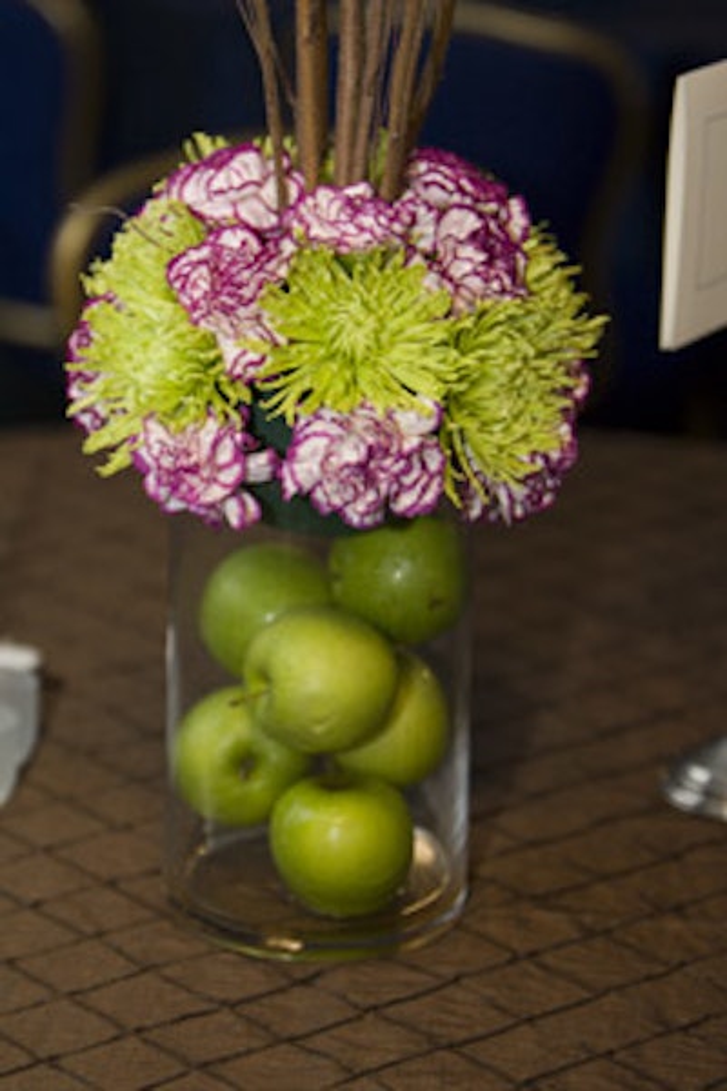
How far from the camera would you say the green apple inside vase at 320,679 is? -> The camera is 6.0 feet from the green apple inside vase at 320,679.
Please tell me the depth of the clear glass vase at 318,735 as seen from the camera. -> The camera is 6.0 feet from the clear glass vase at 318,735.
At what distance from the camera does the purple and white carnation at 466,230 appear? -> The camera is 5.9 feet from the purple and white carnation at 466,230.
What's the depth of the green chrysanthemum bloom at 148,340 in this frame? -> The camera is 5.9 feet from the green chrysanthemum bloom at 148,340.
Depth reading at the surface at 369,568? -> About 6.1 feet from the camera.
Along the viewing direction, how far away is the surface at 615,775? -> About 6.8 feet from the camera.
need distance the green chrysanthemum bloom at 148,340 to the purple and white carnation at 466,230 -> That's roughly 0.5 feet.
